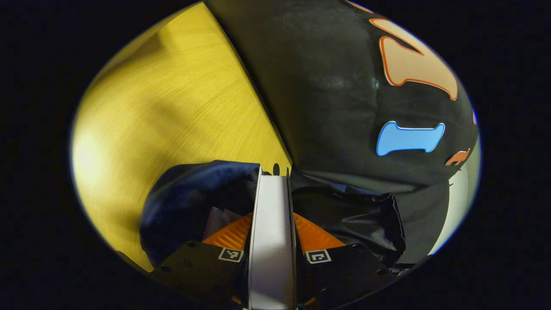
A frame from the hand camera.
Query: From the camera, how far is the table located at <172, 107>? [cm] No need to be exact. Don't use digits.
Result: fifteen centimetres
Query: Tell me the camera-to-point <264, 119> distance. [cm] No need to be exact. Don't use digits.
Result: thirty-nine centimetres
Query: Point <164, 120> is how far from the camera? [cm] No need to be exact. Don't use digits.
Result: fourteen centimetres
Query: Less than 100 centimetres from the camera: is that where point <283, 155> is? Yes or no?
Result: yes
